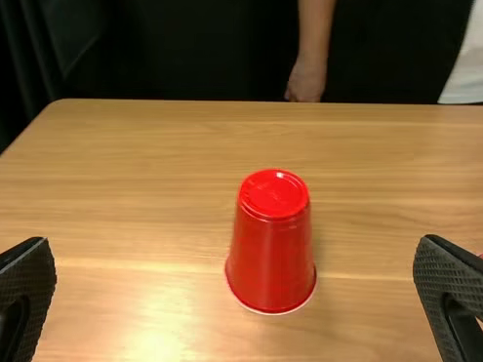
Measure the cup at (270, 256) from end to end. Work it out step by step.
Actual span ≈ 13.6 cm
Endpoints: (270, 170), (270, 313)
Span in pixels = 313 - 170 = 143 px
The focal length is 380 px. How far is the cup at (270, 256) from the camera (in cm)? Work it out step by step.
Depth = focal length * actual span / span in pixels = 380 * 13.6 / 143 = 36.1 cm
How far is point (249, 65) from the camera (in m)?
0.751
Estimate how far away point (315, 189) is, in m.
0.499
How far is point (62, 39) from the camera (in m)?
0.714
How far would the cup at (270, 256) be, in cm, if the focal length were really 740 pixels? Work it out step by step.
Depth = focal length * actual span / span in pixels = 740 * 13.6 / 143 = 70.4 cm
